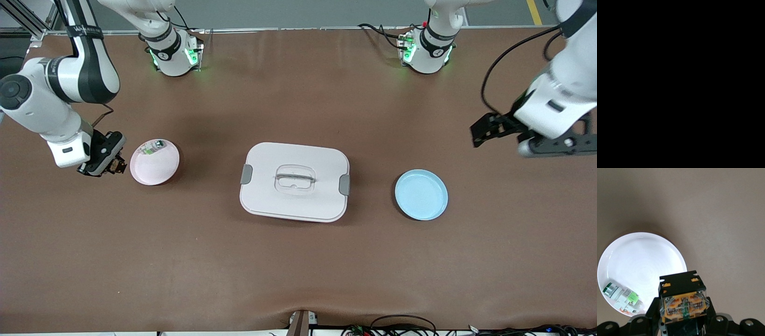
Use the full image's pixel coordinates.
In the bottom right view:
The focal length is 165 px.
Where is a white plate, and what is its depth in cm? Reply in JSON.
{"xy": [641, 259], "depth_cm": 34.9}
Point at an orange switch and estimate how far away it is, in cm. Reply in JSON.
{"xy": [683, 302], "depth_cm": 12.4}
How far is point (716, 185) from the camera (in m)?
0.341
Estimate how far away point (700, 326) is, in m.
0.132
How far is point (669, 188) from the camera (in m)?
0.337
